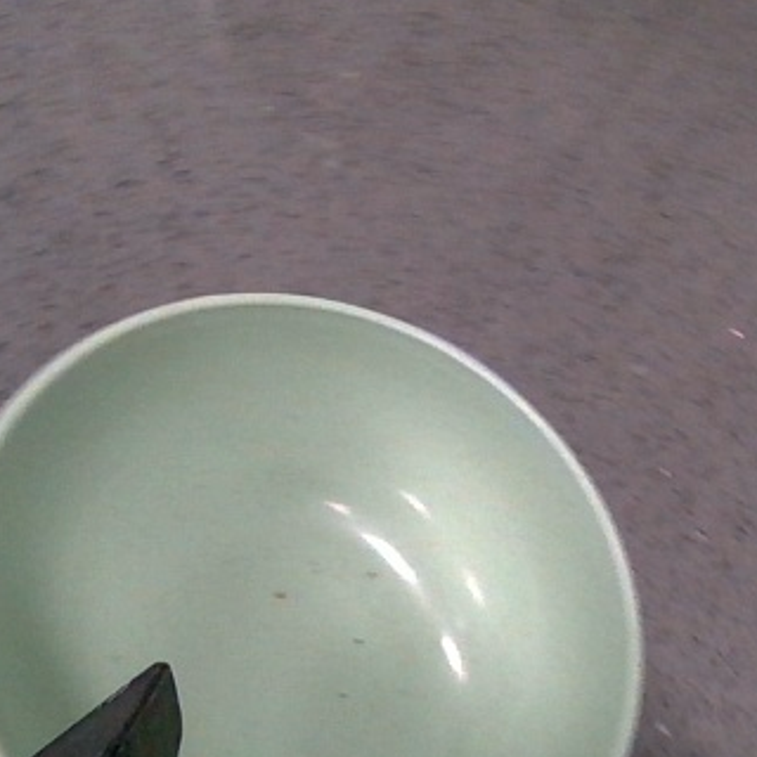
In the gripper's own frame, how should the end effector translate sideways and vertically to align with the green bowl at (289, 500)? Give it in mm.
left by 54 mm; down by 55 mm
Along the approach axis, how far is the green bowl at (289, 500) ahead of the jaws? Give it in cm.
about 12.8 cm
